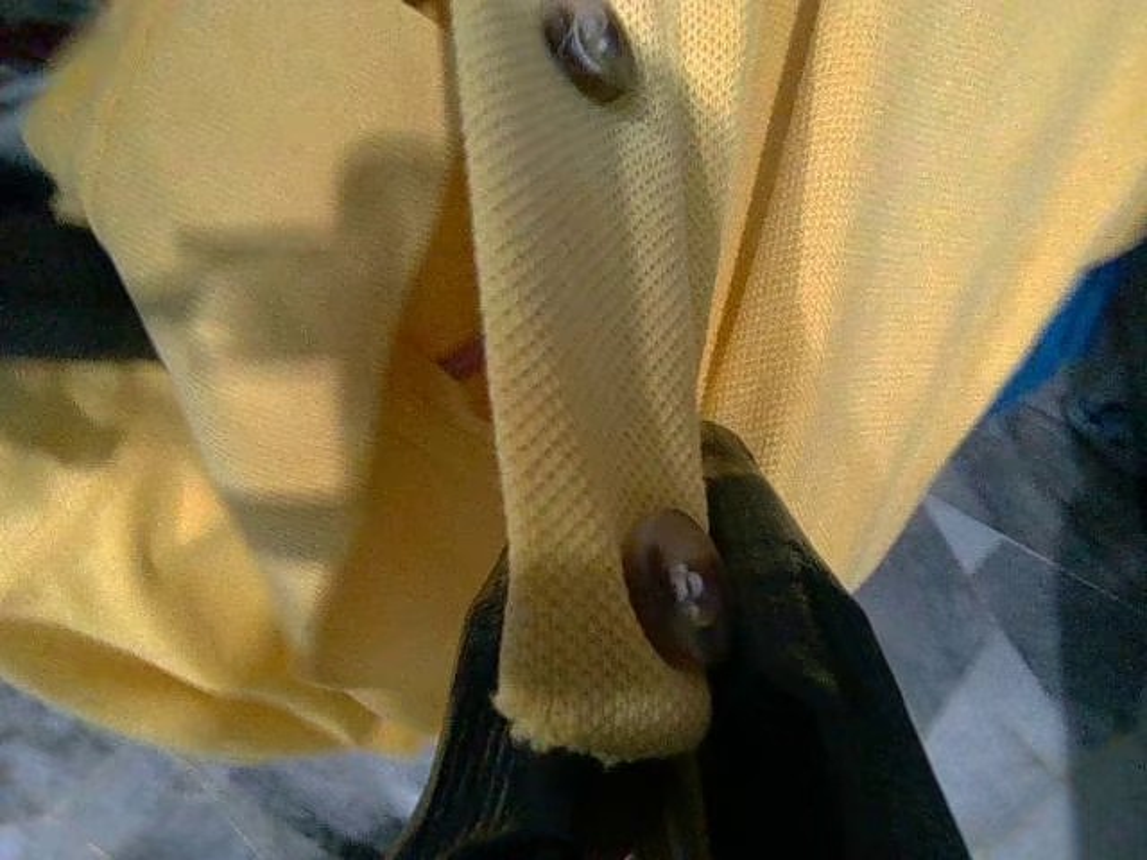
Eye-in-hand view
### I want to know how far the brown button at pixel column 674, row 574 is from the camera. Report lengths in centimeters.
6.1 centimeters.

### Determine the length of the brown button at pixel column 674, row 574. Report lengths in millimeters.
13 millimeters.

